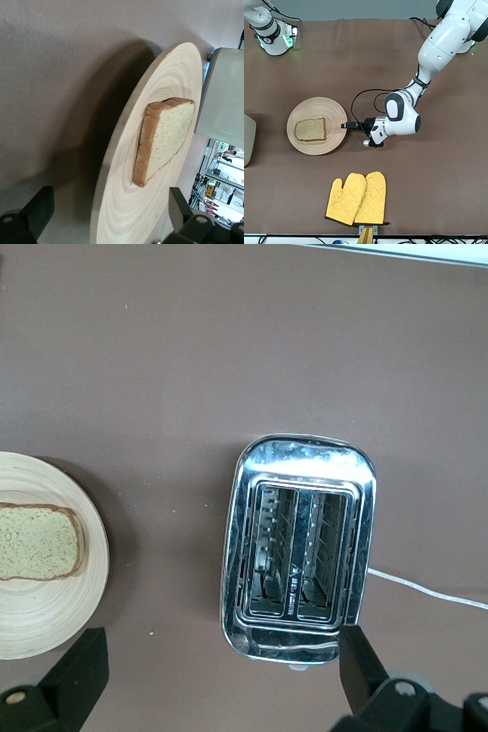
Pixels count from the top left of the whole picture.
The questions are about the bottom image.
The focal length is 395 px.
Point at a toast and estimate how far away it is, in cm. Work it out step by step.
Location: (33, 540)
Edges: (31, 504), (33, 580)
Apparent size = sqrt((33 - 31)^2 + (580 - 504)^2) = 76 px
Physical size: about 11.3 cm
Depth = focal length * physical size / apparent size = 395 * 11.3 / 76 = 58.7 cm
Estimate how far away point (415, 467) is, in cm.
59.0
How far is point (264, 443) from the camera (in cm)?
40.8
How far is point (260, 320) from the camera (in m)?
0.572
